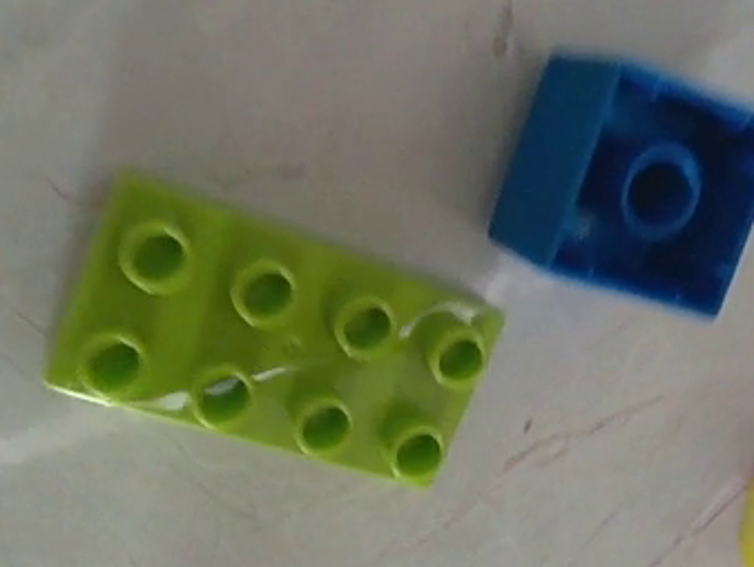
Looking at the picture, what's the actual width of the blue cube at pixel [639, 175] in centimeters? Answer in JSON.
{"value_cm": 3.6}

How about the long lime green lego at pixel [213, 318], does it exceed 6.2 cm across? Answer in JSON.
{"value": false}

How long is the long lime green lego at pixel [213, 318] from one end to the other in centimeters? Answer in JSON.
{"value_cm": 6.2}

